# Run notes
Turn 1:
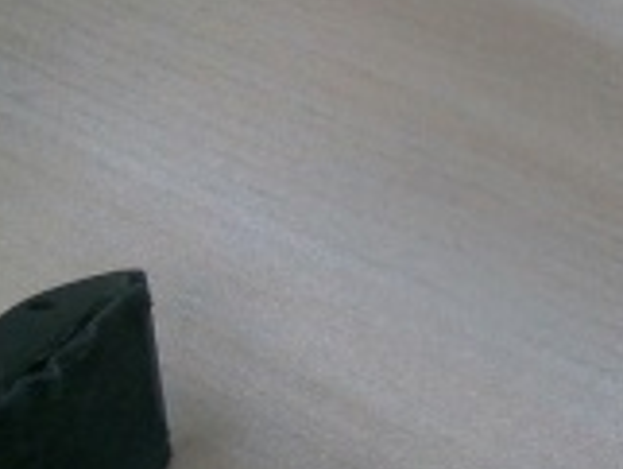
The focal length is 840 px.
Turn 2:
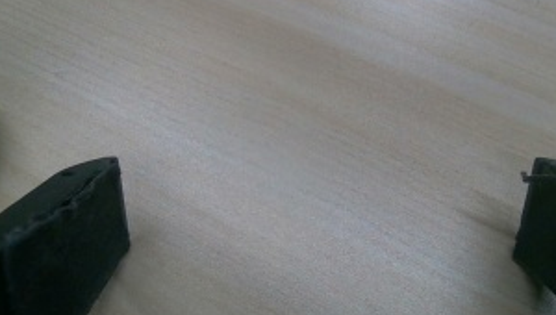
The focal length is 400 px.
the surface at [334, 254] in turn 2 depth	3.8 inches.
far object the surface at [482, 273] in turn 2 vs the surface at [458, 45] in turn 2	The surface at [458, 45] in turn 2.
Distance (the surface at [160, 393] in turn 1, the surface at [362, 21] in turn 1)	2.6 inches.
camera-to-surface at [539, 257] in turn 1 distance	4.1 inches.
